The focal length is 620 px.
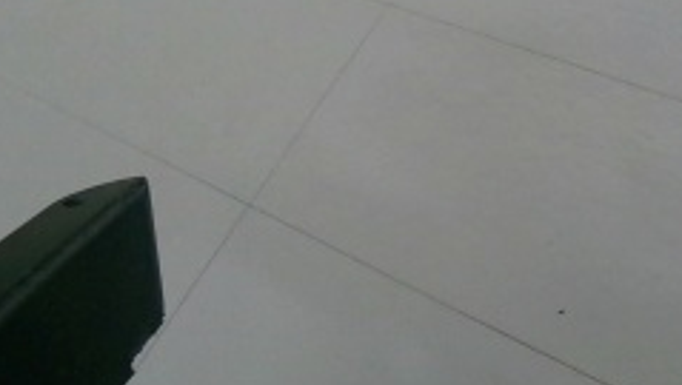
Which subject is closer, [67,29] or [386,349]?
[386,349]

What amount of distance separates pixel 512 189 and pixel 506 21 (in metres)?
0.067

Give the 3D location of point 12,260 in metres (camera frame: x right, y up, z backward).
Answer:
(-0.036, -0.007, -0.072)

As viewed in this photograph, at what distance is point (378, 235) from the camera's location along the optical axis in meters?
0.192

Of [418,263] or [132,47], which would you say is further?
[132,47]

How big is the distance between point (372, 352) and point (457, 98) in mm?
88

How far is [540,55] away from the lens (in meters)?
0.206

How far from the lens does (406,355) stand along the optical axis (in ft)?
0.570

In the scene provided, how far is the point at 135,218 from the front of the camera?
0.285ft

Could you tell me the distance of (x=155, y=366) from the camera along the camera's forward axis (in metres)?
0.190

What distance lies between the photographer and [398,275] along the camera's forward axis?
0.606 feet

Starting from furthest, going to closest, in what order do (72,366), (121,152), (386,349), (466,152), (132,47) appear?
(132,47), (121,152), (466,152), (386,349), (72,366)

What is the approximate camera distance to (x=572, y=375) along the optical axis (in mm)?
160

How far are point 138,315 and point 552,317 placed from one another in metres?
0.119

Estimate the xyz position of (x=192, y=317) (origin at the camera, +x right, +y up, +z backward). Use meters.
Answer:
(-0.044, -0.038, -0.195)

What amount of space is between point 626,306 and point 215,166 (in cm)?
13.8

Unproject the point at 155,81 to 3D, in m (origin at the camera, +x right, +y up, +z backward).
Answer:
(-0.069, 0.042, -0.241)

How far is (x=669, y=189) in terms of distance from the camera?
6.88 inches

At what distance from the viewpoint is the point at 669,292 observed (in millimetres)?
163

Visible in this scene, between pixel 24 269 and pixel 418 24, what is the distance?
181 millimetres

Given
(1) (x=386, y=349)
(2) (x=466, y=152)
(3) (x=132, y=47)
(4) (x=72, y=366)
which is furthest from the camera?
(3) (x=132, y=47)

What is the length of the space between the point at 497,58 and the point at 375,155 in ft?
0.181

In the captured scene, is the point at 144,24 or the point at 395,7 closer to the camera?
the point at 395,7
